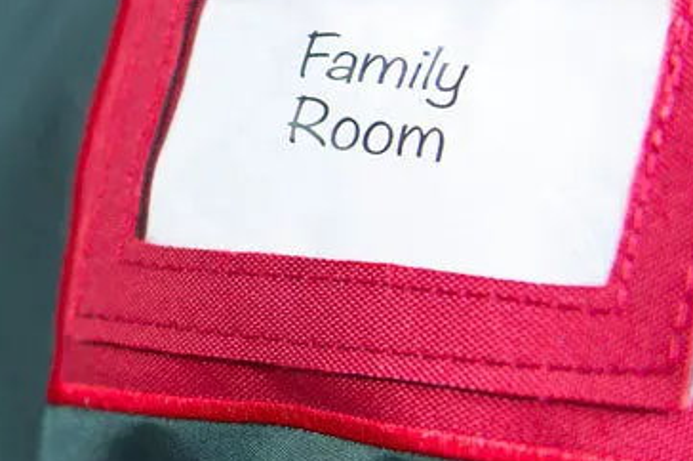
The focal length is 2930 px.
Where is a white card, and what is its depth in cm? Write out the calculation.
Location: (415, 124)
Endpoints: (164, 140), (652, 109)
Apparent span = √((652 − 164)² + (140 − 109)²) = 489 px
Actual span ≈ 7.6 cm
Distance = focal length × actual span / apparent span = 2930 × 7.6 / 489 = 45.5 cm
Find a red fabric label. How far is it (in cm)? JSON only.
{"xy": [469, 332], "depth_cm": 44.4}
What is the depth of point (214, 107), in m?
0.49
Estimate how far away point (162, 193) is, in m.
0.49
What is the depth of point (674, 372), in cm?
42.5
